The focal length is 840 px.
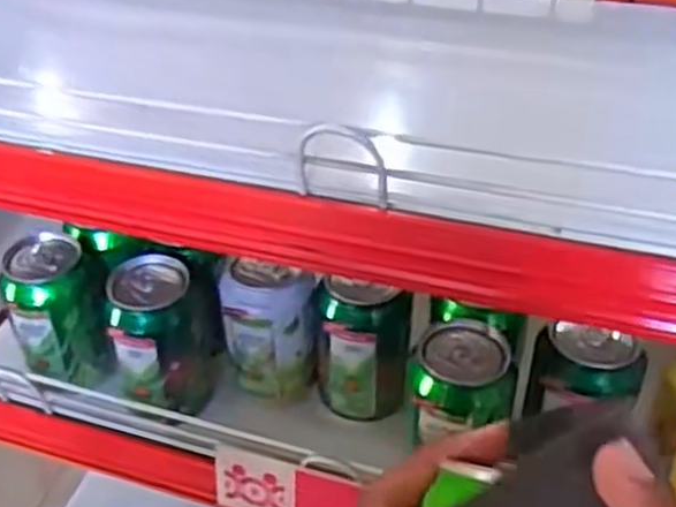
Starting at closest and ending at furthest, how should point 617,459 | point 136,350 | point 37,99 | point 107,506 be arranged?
point 617,459 < point 37,99 < point 136,350 < point 107,506

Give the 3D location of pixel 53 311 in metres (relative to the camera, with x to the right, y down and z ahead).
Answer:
(-0.193, 0.040, 0.562)

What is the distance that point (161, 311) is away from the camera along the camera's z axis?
0.531 metres

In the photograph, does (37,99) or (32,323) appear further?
(32,323)

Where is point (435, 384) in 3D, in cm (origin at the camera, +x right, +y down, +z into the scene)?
(5.7, 7.7, 49.7)

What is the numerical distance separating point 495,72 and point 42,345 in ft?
1.230

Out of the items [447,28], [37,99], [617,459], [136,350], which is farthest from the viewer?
[447,28]

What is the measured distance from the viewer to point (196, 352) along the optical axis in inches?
22.56

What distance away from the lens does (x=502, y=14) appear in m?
0.593

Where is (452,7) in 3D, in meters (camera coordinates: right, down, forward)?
(0.079, -0.172, 0.591)

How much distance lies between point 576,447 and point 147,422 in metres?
0.435

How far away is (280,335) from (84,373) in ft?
0.526

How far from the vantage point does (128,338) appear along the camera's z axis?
1.745 feet

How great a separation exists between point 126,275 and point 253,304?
0.087 m

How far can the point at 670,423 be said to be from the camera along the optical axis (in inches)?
21.02

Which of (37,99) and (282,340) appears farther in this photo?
(282,340)

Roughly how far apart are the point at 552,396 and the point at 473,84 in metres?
0.236

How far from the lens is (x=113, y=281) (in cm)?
54.4

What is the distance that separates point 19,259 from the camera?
1.832 feet

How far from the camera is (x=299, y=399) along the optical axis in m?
0.610

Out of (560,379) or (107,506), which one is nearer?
(560,379)

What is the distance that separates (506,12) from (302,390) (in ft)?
0.996

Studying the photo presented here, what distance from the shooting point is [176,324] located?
53.9cm
